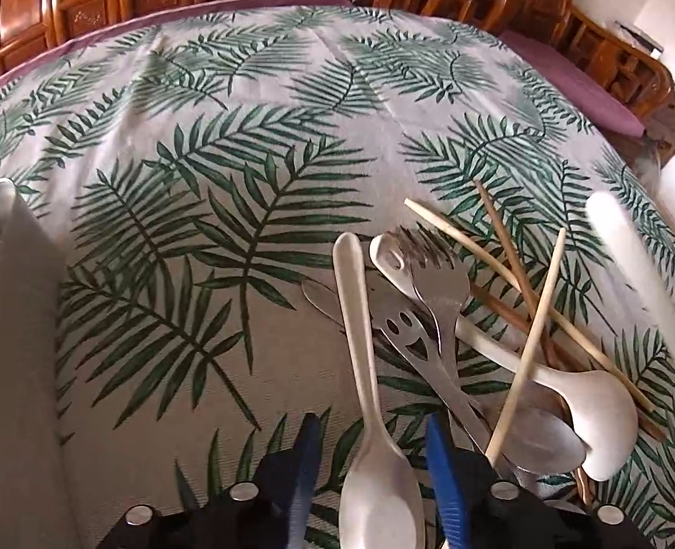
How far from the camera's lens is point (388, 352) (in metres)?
0.145

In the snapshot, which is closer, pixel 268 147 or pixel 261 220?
pixel 261 220

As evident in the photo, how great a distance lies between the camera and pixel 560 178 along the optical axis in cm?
24.1

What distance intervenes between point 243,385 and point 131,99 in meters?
0.252

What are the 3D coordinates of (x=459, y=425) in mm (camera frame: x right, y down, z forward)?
(48, 59, 127)

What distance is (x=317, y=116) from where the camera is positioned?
230 mm

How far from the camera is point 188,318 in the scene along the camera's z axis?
143 mm

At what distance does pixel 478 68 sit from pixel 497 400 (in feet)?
1.216

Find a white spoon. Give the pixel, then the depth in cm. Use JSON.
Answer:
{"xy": [379, 515], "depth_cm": 9.5}

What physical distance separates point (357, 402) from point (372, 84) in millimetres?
252

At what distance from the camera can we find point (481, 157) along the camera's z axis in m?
0.234

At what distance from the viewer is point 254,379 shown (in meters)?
0.132

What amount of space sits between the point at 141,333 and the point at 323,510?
0.102m

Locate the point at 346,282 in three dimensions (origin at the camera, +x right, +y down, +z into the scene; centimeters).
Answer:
(0.4, 0.3, 15.3)

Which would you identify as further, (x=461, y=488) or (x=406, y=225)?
(x=406, y=225)

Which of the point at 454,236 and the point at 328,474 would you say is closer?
the point at 328,474

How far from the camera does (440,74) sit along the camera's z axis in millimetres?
310

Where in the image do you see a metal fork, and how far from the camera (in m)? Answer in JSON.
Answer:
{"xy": [437, 292], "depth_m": 0.146}

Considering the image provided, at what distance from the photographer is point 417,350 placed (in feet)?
0.461
